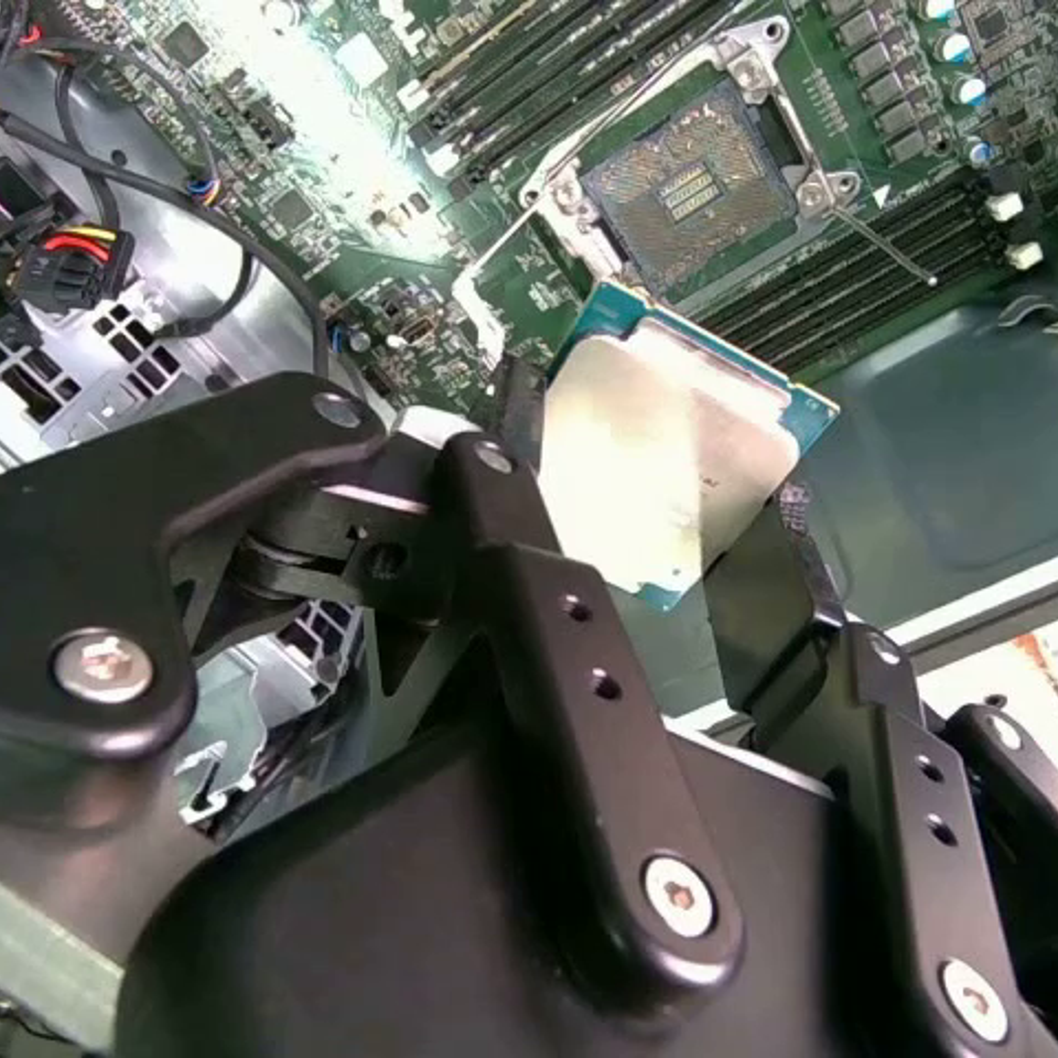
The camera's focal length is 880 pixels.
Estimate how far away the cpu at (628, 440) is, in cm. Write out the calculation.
True size ≈ 4.2 cm
Endpoints: (545, 393), (754, 511)
Size in pixels = √((754 - 545)² + (511 - 393)²) = 240 px
Distance = focal length · true size / size in pixels = 880 · 4.2 / 240 = 15.4 cm
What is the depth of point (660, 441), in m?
0.143
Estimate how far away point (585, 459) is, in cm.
14.6
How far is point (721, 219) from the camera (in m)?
0.307
